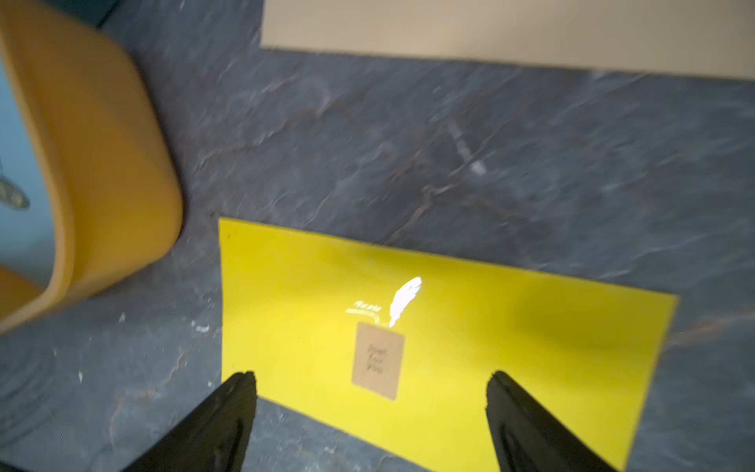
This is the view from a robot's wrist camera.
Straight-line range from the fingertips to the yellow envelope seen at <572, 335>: 85 mm.
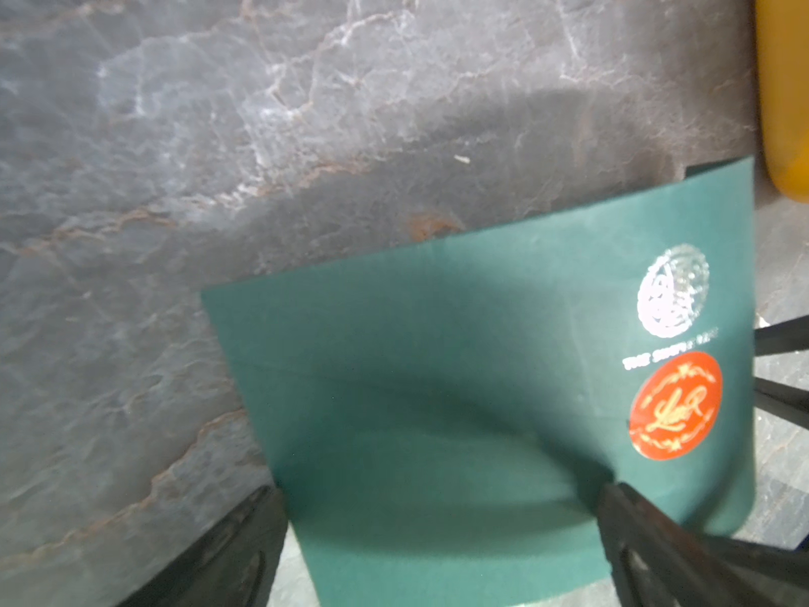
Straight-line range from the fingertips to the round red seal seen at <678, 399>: 75 mm.
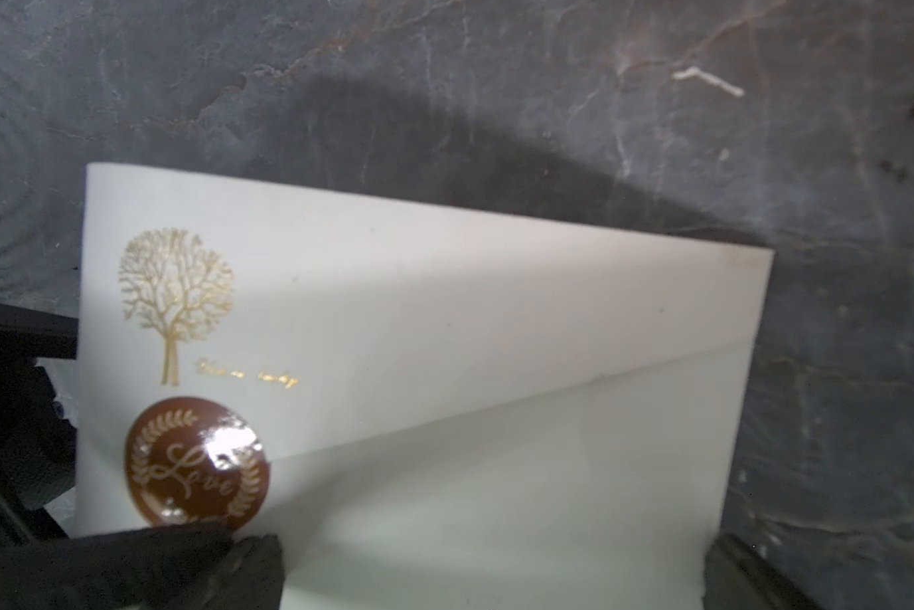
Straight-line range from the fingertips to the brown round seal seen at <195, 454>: 66 mm.
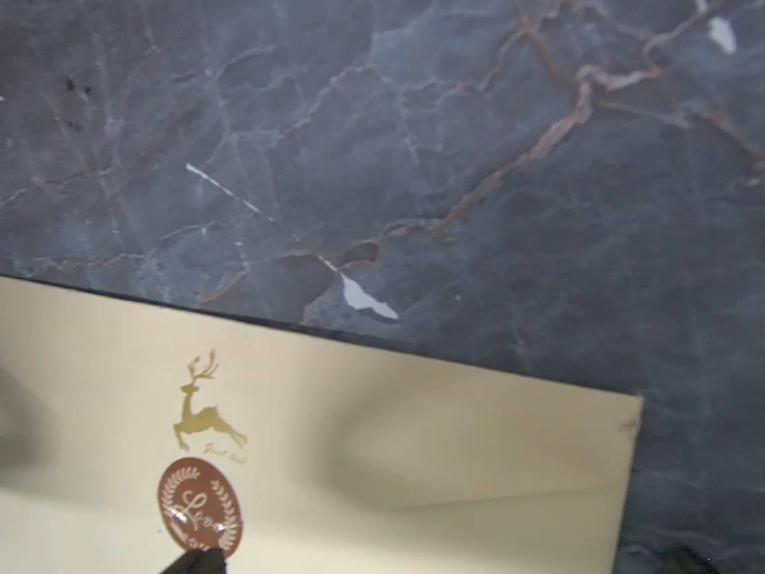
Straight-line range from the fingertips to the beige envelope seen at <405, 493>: 22 mm.
